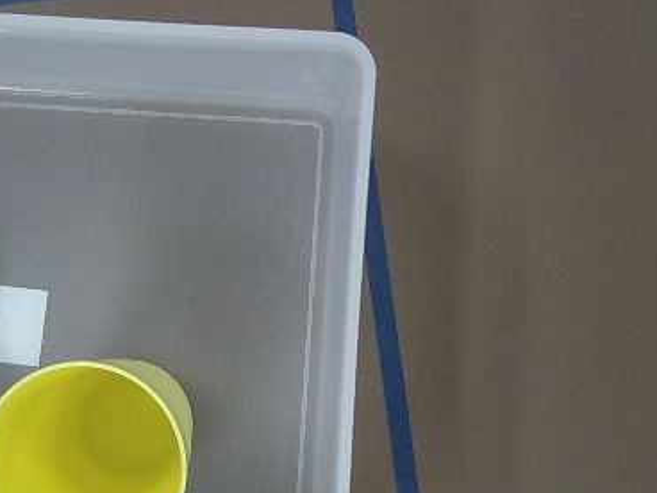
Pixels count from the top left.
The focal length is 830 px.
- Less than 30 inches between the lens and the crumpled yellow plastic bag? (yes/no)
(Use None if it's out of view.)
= None
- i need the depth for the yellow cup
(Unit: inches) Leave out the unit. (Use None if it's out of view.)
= 14.5
